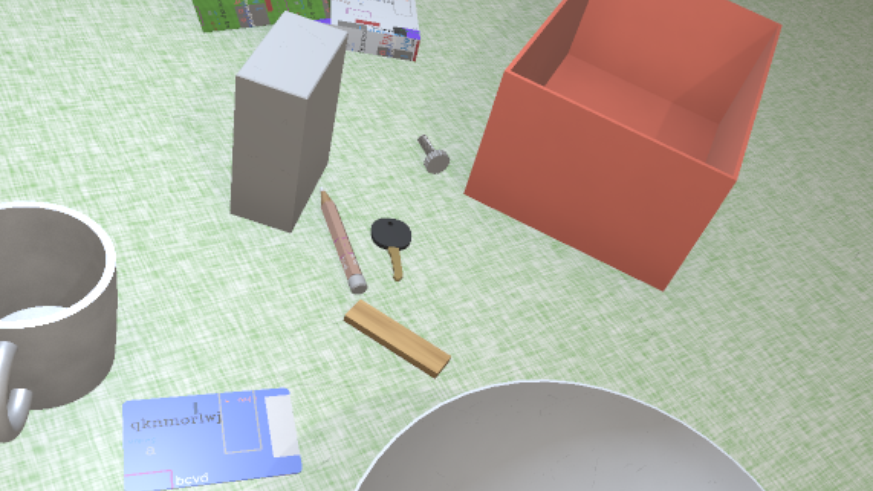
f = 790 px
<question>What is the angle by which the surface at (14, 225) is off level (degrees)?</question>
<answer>approx. 88°</answer>
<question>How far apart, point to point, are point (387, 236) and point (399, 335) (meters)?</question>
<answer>approx. 0.087 m</answer>
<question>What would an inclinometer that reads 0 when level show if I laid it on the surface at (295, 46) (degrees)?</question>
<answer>approx. 0°</answer>
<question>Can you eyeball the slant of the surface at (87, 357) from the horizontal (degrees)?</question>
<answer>approx. 85°</answer>
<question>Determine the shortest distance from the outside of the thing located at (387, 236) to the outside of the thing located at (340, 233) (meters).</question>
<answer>approx. 0.018 m</answer>
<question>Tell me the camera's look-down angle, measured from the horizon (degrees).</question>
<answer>approx. 43°</answer>
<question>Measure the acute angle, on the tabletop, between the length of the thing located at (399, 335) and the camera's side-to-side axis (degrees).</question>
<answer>approx. 31°</answer>
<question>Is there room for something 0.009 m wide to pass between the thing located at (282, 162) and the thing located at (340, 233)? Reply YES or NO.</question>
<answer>NO</answer>
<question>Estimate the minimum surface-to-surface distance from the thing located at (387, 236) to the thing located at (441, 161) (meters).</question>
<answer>approx. 0.060 m</answer>
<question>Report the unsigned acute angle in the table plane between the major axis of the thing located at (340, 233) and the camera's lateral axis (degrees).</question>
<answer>approx. 70°</answer>
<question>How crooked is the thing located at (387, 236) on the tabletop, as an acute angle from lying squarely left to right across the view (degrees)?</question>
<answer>approx. 82°</answer>
